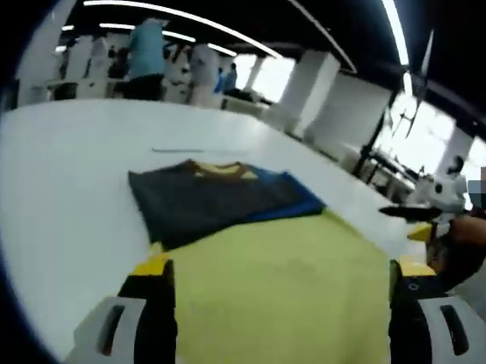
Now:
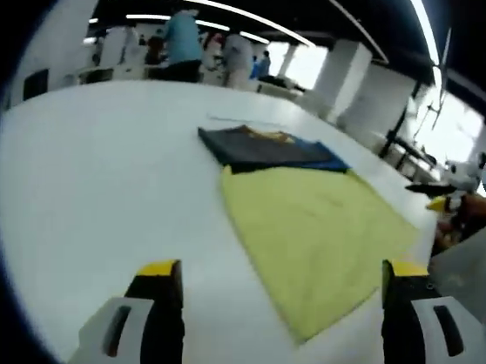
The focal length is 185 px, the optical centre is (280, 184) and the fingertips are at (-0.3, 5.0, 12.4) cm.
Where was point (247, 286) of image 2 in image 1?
out of view
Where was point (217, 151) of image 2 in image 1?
[148, 212]
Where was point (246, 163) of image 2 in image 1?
[186, 231]
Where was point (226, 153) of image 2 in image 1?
[161, 215]
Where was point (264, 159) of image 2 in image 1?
[213, 219]
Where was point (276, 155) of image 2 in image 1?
[230, 207]
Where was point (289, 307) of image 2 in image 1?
out of view
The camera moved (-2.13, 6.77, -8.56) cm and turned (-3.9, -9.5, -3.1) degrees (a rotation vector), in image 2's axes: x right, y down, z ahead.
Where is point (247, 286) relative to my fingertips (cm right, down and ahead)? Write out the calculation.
Same point in image 1: out of view, so can't triangulate
Depth ~ 14.0 cm
Right of the camera ~ -2.8 cm
Down from the camera ~ 8.7 cm
Offset = (right, down, depth) - fingertips = (-2.8, 8.7, 14.0) - (-0.3, 5.0, 12.4) = (-2.5, 3.7, 1.6) cm
Between the fingers? no
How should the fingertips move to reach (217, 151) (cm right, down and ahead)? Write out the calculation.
Same point in image 1: (148, 212)
Lens distortion: too large to triangulate
Depth ~ 28.7 cm
Right of the camera ~ -10.4 cm
Down from the camera ~ -5.4 cm
Offset = (right, down, depth) - fingertips = (-10.4, -5.4, 28.7) - (-0.3, 5.0, 12.4) = (-10.1, -10.4, 16.3) cm
Between the fingers? no
